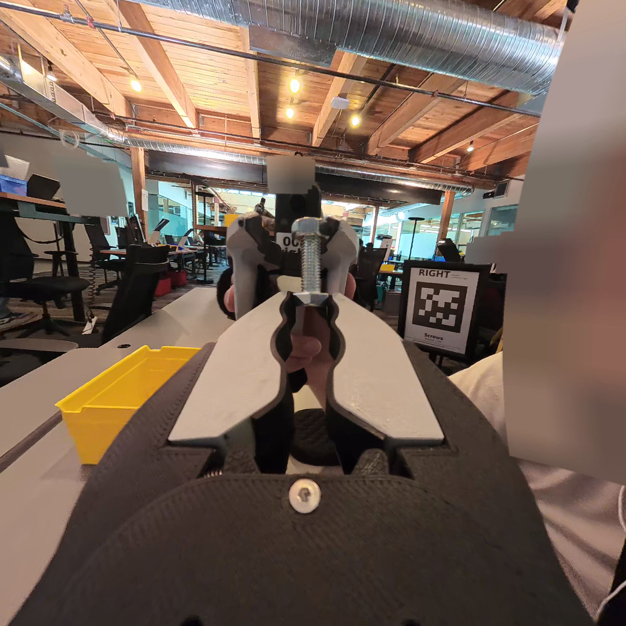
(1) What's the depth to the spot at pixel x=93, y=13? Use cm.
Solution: 303.6cm
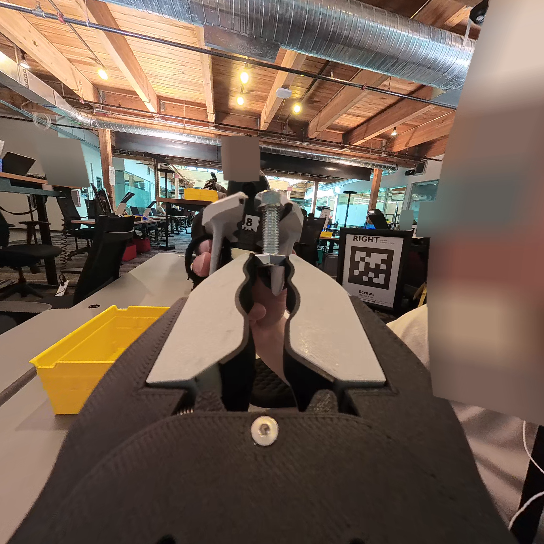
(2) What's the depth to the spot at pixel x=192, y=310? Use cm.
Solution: 8.7cm
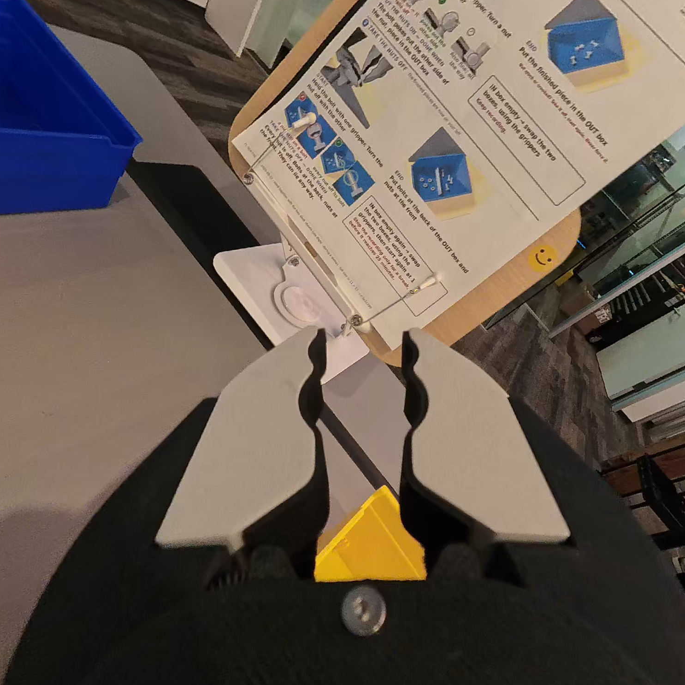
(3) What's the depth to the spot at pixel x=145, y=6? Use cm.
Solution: 247.5cm
